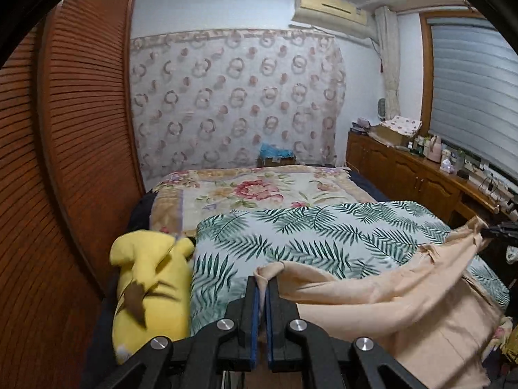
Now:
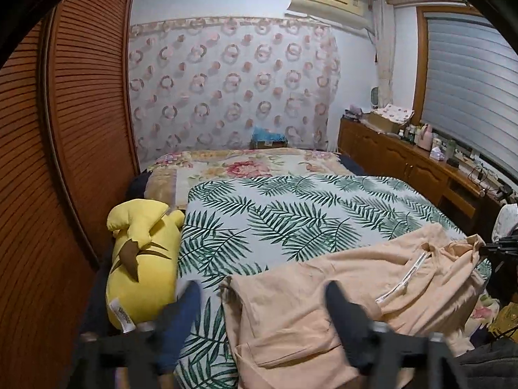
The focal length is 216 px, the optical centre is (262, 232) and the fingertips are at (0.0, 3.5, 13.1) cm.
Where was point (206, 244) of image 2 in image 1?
[220, 298]
